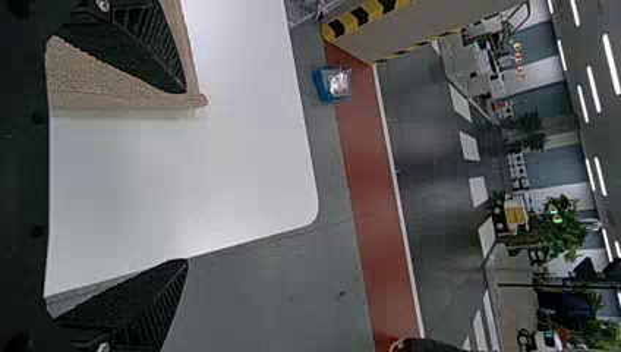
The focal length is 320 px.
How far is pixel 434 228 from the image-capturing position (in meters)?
3.685

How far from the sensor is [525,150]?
1054.1 cm

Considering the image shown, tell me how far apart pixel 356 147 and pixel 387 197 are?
589mm

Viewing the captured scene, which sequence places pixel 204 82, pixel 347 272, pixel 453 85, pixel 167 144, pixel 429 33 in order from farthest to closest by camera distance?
pixel 453 85 → pixel 429 33 → pixel 347 272 → pixel 204 82 → pixel 167 144

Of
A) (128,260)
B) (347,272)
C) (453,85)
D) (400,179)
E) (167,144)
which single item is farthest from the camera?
(453,85)

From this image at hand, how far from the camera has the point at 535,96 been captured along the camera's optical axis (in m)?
10.262

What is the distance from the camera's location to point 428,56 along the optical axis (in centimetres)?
514.4

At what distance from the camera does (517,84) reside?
10318 mm

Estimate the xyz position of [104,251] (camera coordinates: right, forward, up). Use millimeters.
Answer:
(-167, 250, -61)

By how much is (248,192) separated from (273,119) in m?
0.116

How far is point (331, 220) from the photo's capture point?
1.993 metres

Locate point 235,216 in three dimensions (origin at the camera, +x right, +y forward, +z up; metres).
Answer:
(-0.090, 0.357, -0.047)

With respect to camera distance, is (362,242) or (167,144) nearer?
(167,144)

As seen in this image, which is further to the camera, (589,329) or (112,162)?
(589,329)

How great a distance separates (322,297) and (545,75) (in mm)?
11519

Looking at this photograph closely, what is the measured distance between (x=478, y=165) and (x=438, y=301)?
465.2 cm

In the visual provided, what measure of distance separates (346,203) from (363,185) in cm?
32.3

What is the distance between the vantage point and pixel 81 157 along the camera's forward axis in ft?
0.813

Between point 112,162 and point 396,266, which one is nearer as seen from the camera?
point 112,162

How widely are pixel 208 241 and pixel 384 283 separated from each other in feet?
7.623

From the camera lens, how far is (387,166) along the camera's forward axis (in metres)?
2.888

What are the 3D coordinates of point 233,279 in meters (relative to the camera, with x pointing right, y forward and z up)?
(-0.341, 1.323, -0.436)

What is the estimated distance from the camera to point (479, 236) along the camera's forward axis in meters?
5.811
